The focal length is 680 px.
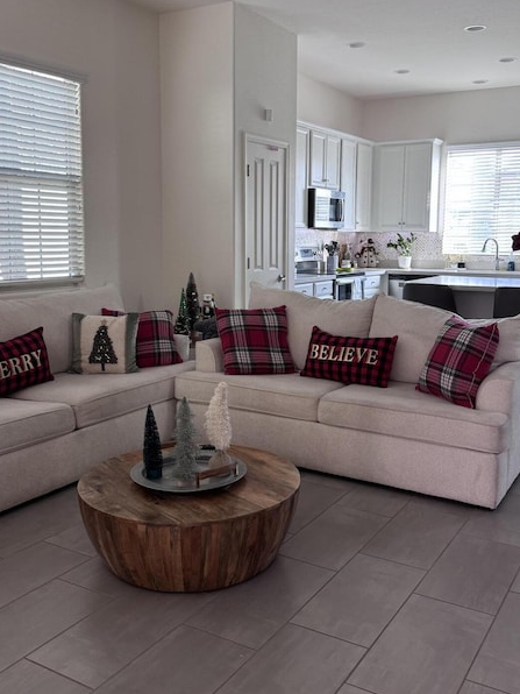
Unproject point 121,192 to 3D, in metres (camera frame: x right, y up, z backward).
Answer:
(-1.08, 1.21, -5.24)

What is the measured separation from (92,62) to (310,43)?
2.29 m

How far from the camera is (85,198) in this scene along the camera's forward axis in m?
4.92

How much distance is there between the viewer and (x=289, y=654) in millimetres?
2203

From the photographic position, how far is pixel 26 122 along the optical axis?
4.42 m

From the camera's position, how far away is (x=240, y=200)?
5.43m

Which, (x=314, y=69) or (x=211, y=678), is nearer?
(x=211, y=678)

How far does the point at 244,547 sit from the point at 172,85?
4163mm

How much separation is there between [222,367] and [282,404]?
2.02 feet

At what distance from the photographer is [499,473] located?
10.8 feet

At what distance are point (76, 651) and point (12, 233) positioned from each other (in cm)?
299

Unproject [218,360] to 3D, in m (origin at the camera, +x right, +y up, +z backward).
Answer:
(-0.26, -0.08, -4.30)

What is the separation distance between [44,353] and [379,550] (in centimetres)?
219

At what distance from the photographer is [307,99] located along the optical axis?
7557 mm

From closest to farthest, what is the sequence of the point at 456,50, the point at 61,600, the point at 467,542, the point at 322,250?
1. the point at 61,600
2. the point at 467,542
3. the point at 456,50
4. the point at 322,250

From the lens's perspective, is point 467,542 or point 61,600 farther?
point 467,542

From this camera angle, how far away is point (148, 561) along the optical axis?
2.49m

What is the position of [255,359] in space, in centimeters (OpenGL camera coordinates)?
(-3, -7, -419)

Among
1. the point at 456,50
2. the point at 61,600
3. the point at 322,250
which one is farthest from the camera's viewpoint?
the point at 322,250

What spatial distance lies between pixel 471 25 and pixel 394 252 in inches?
147

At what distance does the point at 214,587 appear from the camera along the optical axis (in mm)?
2566

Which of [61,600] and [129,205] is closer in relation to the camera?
[61,600]

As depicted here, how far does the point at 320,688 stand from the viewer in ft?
6.72
